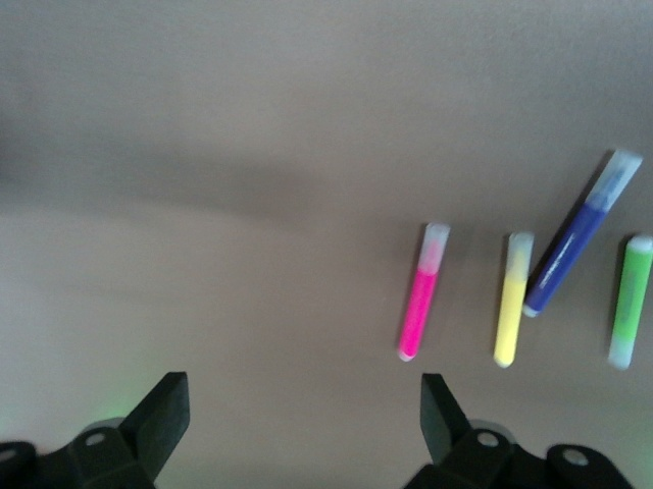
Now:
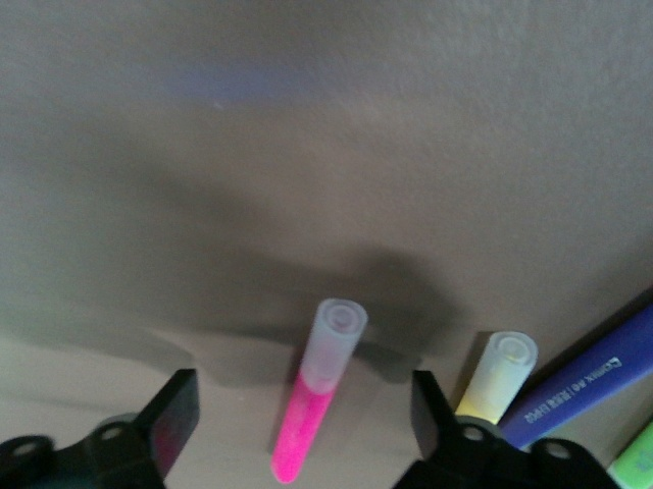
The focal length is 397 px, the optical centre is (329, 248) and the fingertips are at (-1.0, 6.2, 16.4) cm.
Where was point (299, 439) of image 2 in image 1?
[419, 312]
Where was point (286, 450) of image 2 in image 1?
[414, 322]
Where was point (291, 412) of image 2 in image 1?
[414, 291]
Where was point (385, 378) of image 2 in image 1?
[463, 263]
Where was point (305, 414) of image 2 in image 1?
[422, 291]
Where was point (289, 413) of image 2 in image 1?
[413, 292]
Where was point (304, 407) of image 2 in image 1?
[422, 286]
